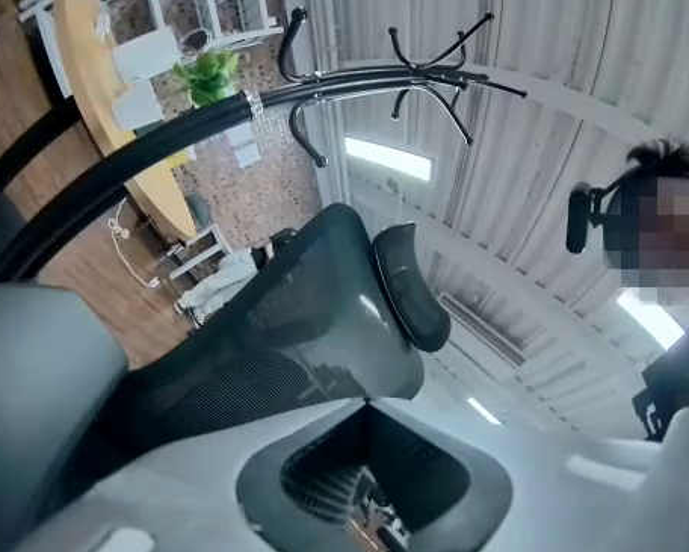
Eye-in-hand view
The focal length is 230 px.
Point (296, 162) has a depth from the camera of 2.944 meters.
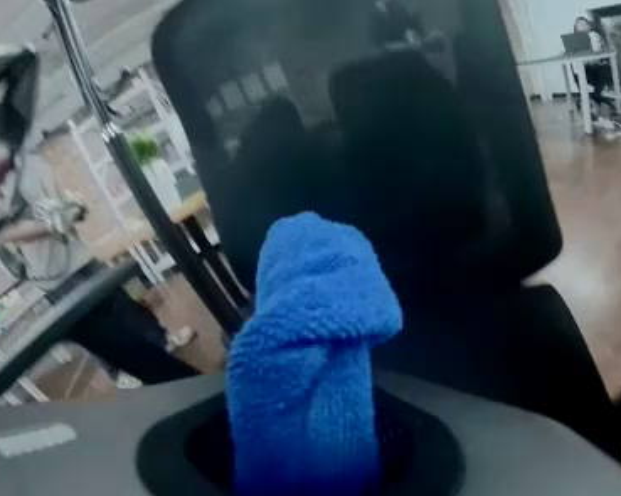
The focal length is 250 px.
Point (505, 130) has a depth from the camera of 0.200 meters.
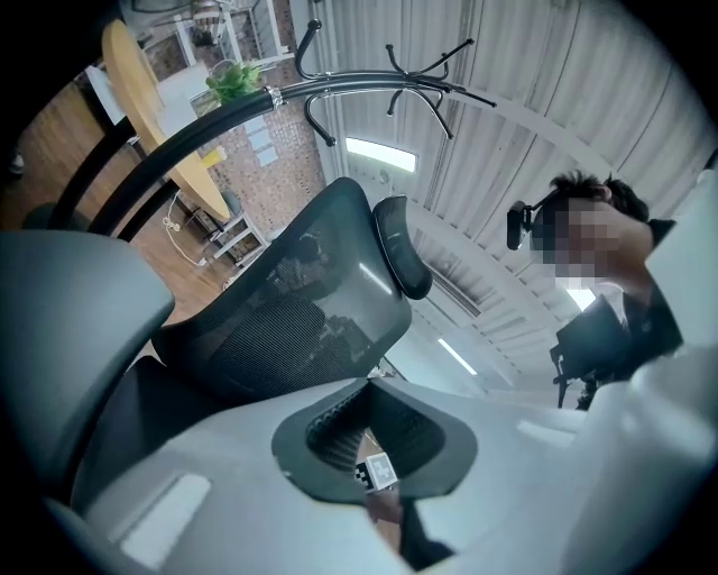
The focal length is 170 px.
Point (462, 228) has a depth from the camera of 2.059 meters.
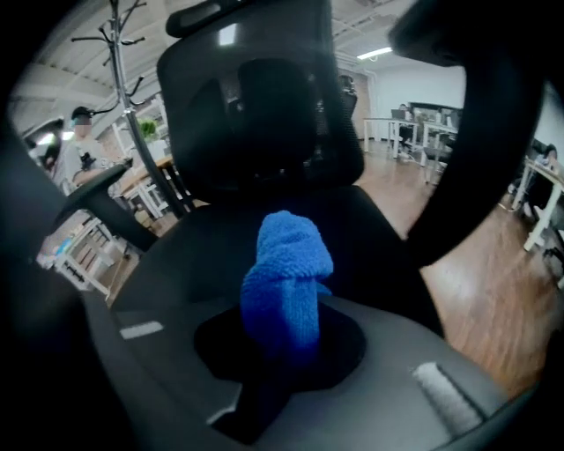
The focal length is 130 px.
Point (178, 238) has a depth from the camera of 0.255 meters.
